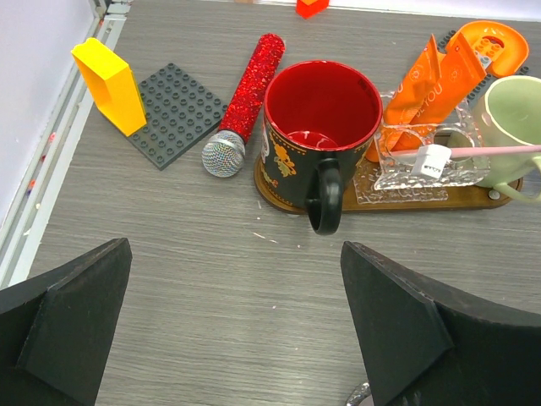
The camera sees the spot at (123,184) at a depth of 43 centimeters.
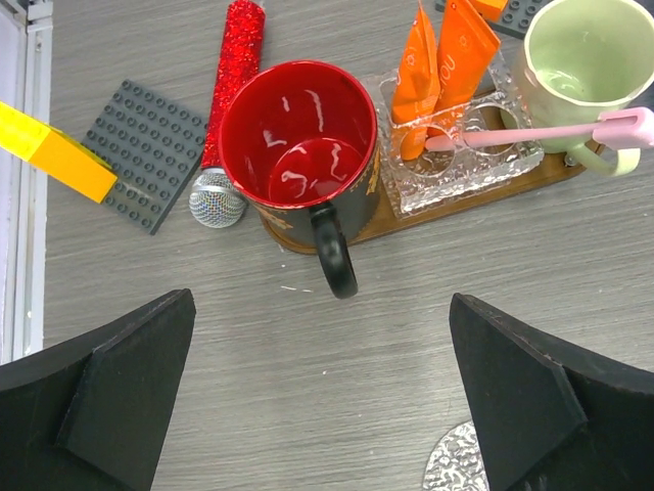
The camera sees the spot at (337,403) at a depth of 37 centimeters.
